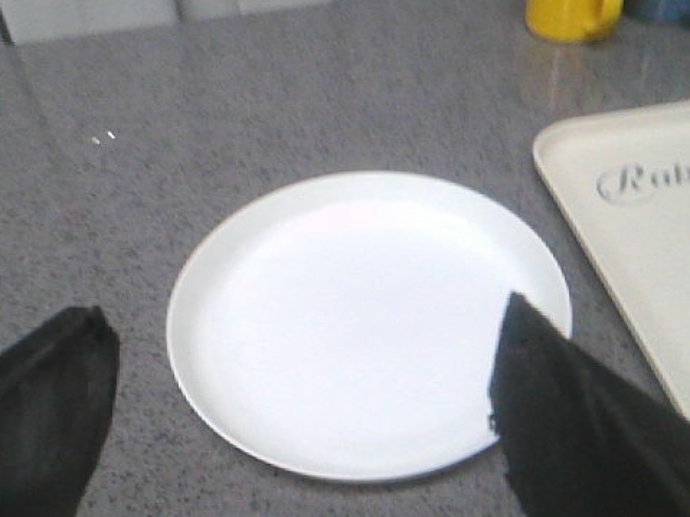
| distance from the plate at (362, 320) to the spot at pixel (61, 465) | 0.268 metres |
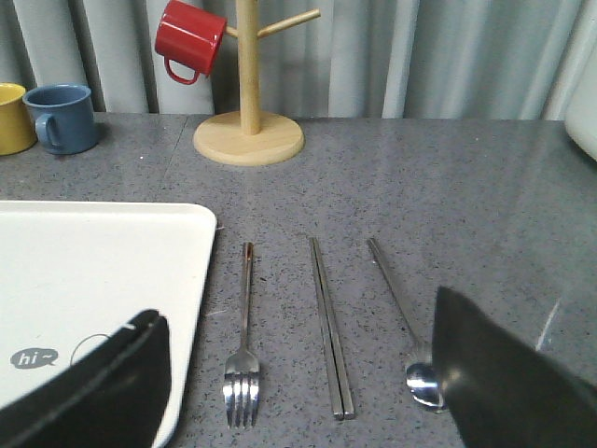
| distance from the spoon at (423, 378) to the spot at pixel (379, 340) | 0.044 metres |
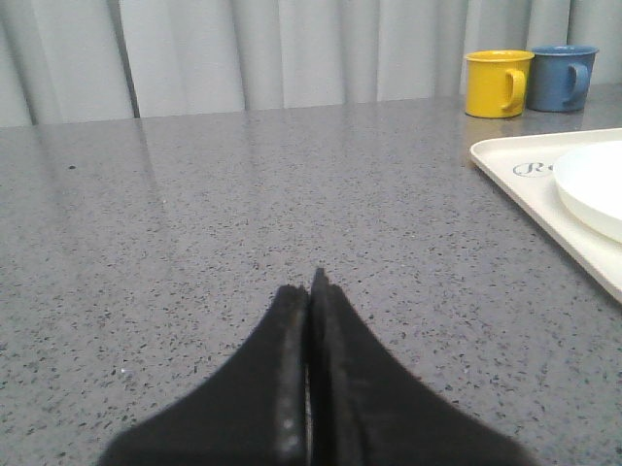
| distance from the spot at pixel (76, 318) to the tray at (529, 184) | 0.334 metres |
